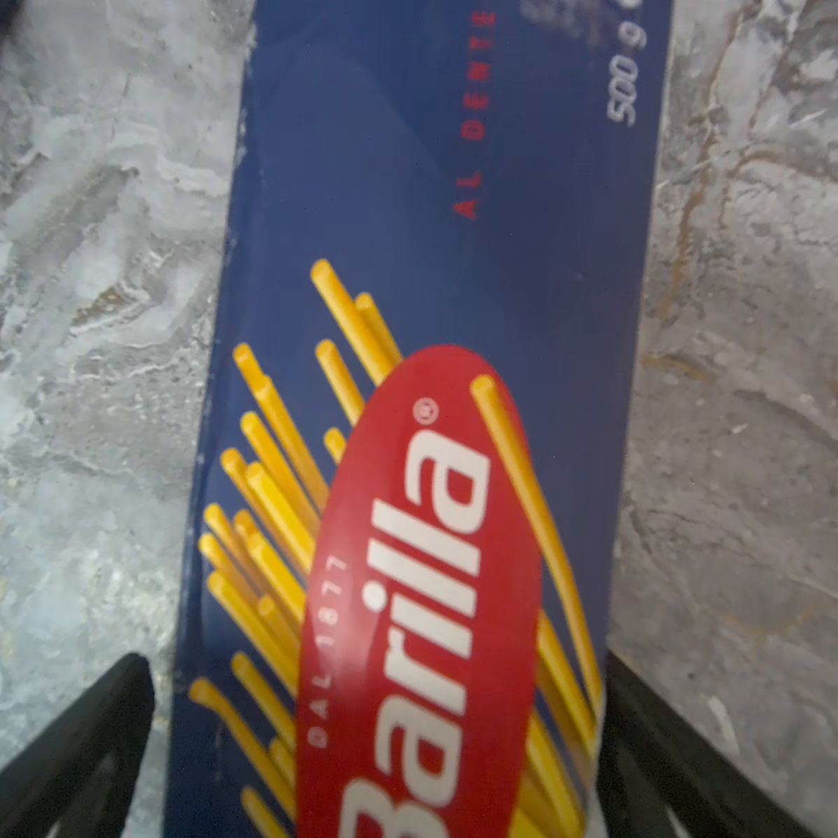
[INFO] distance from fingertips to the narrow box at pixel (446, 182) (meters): 0.09
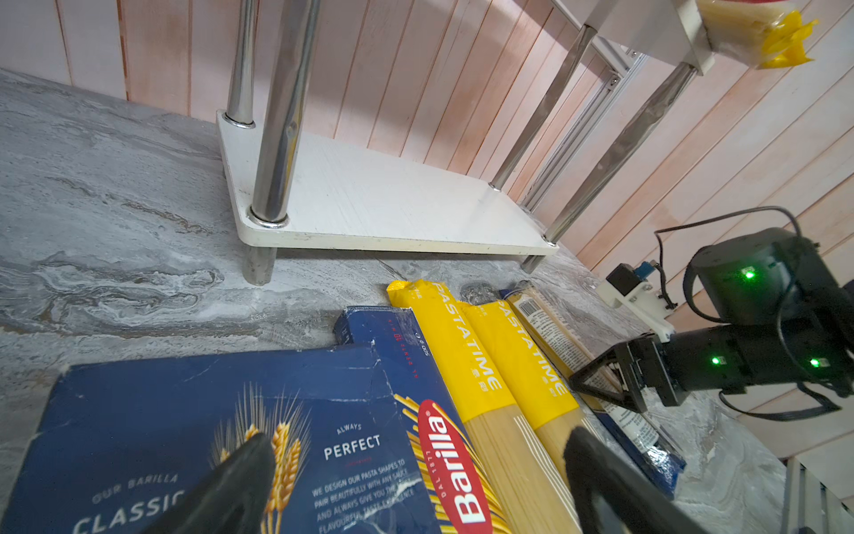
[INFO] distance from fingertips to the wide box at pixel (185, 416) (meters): 0.10
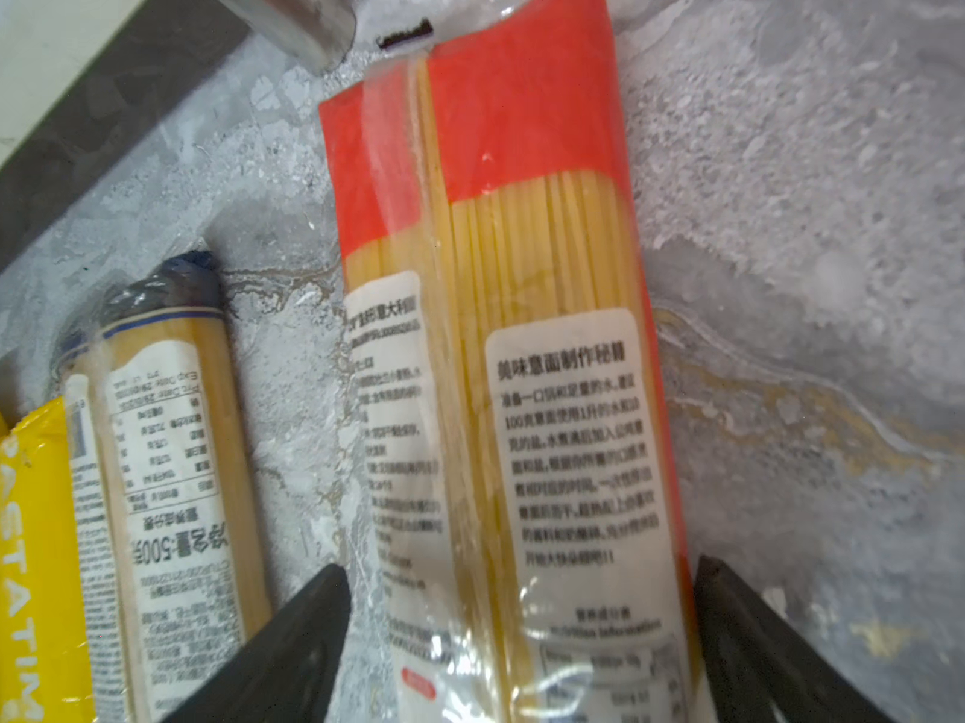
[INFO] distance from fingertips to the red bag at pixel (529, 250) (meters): 0.07
